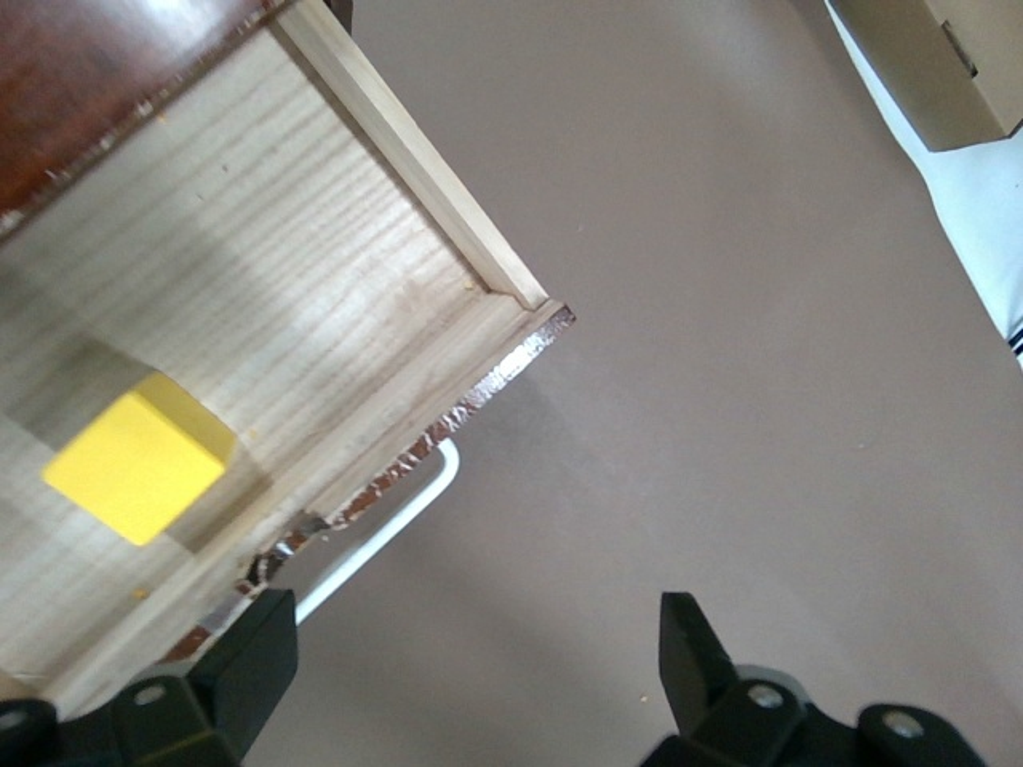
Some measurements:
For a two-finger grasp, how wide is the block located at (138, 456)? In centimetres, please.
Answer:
It measures about 6.2 cm.
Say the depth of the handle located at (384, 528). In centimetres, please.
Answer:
About 30.8 cm from the camera.
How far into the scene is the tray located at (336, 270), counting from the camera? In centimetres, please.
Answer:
The camera is 30.8 cm from the tray located at (336, 270).
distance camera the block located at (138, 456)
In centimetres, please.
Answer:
Somewhere near 24.9 cm.
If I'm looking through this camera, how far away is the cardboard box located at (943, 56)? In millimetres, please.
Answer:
About 468 mm.
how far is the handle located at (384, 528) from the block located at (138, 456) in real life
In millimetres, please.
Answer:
It's about 114 mm.
